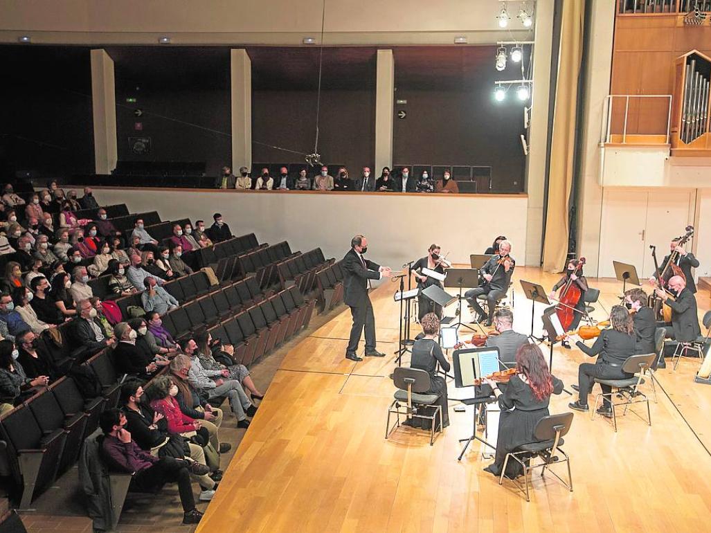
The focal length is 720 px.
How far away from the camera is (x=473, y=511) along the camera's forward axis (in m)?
4.85

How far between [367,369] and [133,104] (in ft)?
41.0

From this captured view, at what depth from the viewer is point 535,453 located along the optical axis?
496 centimetres

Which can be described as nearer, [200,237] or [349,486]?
[349,486]

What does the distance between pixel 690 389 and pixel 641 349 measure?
1.18 meters

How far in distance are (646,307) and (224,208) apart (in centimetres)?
945

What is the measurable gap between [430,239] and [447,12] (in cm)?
438

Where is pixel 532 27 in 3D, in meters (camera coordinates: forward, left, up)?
(13.37, -3.31, 4.47)

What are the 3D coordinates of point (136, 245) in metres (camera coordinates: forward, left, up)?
(10.76, 3.27, 0.32)

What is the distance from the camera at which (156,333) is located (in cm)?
741

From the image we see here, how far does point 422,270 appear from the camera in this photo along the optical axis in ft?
26.4

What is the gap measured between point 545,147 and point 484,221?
1737mm

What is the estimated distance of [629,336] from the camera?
6.04 meters

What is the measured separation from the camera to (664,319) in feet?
26.9

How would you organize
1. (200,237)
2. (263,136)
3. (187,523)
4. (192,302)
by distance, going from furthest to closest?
(263,136) > (200,237) > (192,302) > (187,523)

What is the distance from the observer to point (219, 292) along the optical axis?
9.26m

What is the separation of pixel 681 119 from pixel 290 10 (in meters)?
7.57

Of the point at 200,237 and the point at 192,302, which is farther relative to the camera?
the point at 200,237

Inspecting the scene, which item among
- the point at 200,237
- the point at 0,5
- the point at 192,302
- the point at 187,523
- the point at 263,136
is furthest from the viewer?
the point at 263,136

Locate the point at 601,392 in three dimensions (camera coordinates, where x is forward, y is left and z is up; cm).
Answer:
(684, -235, -121)

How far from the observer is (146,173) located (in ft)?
53.5

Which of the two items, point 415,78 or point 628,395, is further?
point 415,78

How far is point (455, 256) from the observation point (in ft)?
45.1
